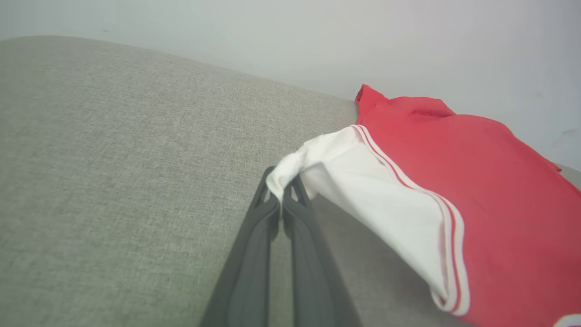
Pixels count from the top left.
distance the point at <40, 176> to the pale wall @ <272, 37> (cm): 37.8
lens-to-pale wall @ <272, 37> distance (cm): 40.1
camera depth of the point at <66, 112> (cm): 16.5
estimated depth of the point at <40, 176> (cm): 12.5
viewer distance to the point at <215, 211> (cm): 13.9
farther object (the point at <391, 286> | the point at <301, 106>): point at <301, 106>
camera-to-point at <213, 131> distance (cm): 18.8
distance between the point at <301, 106> and the point at <391, 286> (cm): 19.6
